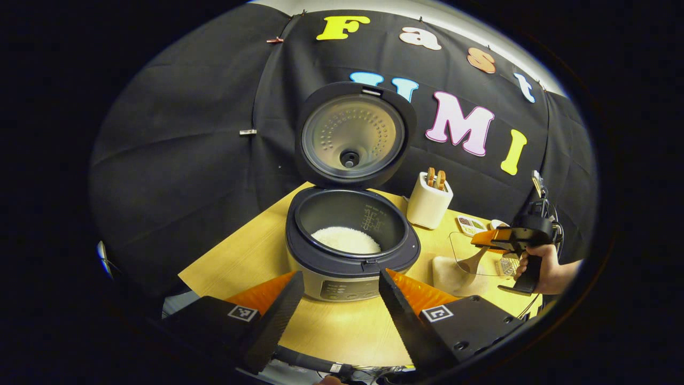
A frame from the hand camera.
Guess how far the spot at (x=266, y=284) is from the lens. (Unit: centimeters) 10.8 cm
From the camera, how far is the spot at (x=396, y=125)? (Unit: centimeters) 29.3 cm
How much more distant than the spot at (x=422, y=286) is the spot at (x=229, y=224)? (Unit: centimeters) 72.1 cm
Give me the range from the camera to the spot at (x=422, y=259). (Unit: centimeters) 41.6 cm
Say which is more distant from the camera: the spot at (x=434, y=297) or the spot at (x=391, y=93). The spot at (x=391, y=93)
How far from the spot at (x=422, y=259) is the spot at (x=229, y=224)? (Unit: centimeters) 96.8 cm
